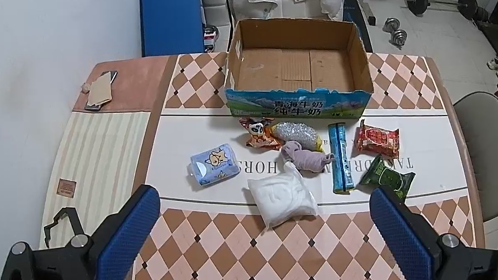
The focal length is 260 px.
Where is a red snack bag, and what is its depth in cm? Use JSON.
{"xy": [371, 139], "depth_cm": 53.7}
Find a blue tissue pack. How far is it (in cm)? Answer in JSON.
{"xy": [217, 163], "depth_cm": 53.0}
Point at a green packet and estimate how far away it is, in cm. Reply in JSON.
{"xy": [378, 174], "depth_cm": 48.0}
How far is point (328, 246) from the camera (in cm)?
44.8
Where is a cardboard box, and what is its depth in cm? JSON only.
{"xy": [304, 68], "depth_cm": 68.9}
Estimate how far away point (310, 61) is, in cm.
70.1
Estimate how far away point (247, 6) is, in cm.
115.1
